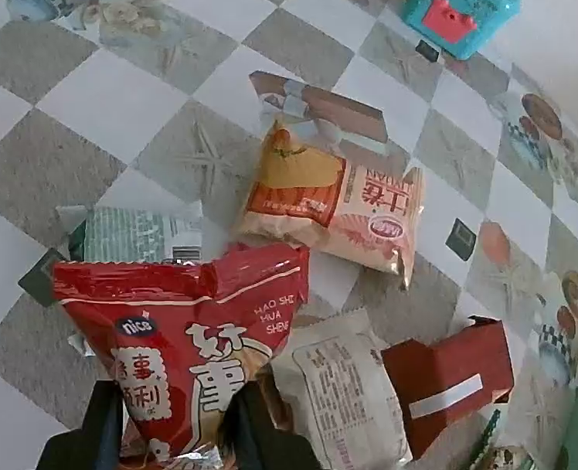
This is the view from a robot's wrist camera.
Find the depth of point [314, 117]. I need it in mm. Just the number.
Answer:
293
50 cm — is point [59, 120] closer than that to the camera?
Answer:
Yes
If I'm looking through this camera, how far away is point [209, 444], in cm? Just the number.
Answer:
11.0
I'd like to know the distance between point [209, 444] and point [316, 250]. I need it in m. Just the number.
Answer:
0.147
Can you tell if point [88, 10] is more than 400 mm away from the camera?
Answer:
No
